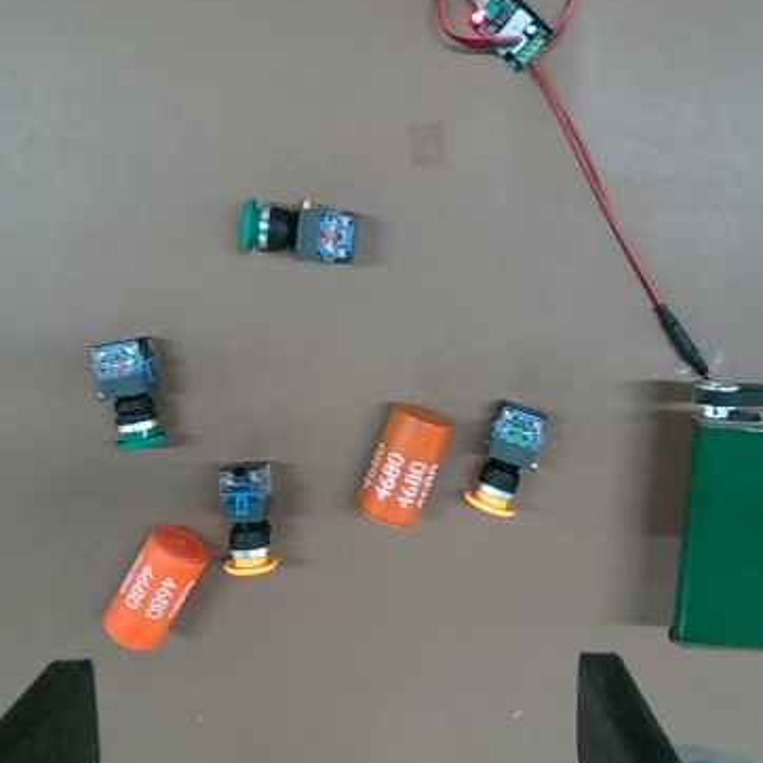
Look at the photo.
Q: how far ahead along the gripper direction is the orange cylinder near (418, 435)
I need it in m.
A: 0.399
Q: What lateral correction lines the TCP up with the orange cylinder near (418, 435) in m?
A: 0.026 right
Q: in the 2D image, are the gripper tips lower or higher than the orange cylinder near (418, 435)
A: lower
